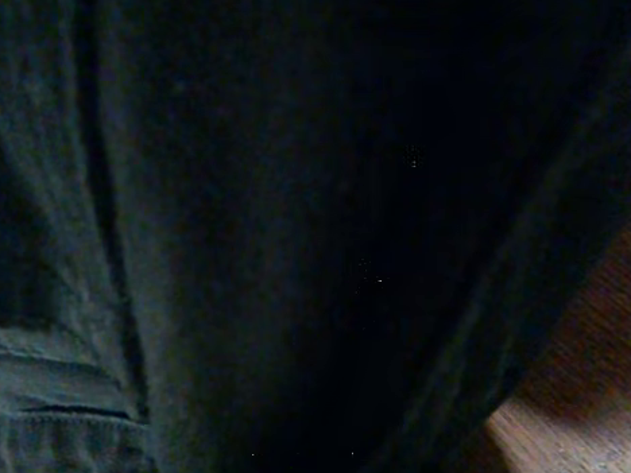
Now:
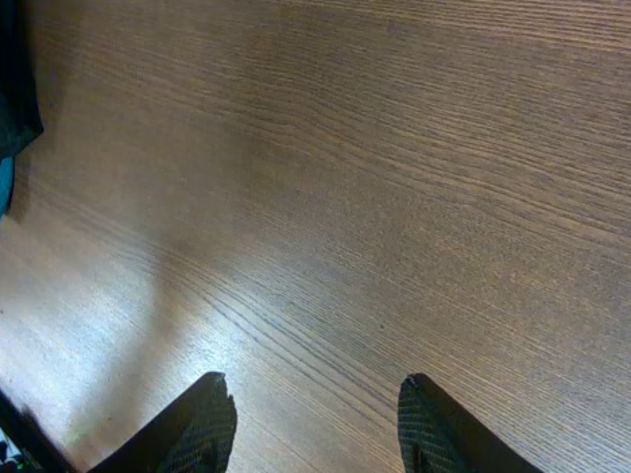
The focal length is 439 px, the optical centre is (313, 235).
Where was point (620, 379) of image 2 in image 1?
out of view
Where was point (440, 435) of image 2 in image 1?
on the gripper
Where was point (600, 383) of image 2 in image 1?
out of view
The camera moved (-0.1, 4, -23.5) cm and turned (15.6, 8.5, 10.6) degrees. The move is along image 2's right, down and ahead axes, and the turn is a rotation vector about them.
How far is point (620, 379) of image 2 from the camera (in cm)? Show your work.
Match in image 1: out of view, so can't triangulate
Depth by eye ≈ 24.0 cm
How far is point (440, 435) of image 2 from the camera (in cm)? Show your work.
Match in image 1: it moves with the camera, so can't triangulate
Depth by eye ≈ 6.9 cm
